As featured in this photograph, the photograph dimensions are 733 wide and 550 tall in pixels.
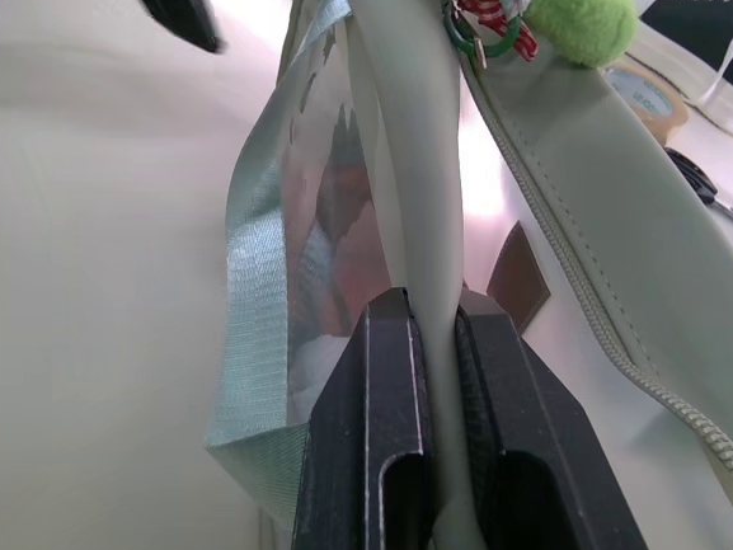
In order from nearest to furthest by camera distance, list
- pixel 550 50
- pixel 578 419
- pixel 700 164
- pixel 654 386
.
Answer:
pixel 578 419
pixel 654 386
pixel 550 50
pixel 700 164

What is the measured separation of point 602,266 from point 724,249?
24mm

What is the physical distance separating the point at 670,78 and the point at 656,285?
678 millimetres

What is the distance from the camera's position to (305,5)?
0.164m

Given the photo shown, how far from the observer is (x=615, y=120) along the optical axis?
12.0 centimetres

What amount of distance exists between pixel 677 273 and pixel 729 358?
18mm

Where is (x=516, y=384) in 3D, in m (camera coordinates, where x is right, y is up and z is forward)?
(0.019, -0.014, 0.063)

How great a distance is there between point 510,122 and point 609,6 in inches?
1.33

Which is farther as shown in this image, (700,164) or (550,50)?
(700,164)

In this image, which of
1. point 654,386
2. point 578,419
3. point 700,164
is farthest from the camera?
point 700,164

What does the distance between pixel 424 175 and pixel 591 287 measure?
43 mm

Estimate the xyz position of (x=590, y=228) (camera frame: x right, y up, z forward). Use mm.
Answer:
(49, 10, 109)

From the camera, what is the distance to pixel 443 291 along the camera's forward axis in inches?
3.07

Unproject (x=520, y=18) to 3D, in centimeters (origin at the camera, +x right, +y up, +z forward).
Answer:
(3.7, 6.2, 12.0)

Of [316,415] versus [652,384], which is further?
[652,384]

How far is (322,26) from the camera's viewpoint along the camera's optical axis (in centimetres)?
14.8

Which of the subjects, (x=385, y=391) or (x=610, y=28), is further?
(x=610, y=28)

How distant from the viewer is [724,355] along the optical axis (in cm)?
9.3

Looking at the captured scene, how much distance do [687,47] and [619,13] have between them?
0.631 metres

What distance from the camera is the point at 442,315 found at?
0.250 feet

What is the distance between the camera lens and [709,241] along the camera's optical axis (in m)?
0.102

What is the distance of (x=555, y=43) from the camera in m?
0.125

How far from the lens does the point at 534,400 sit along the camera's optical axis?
6.1cm
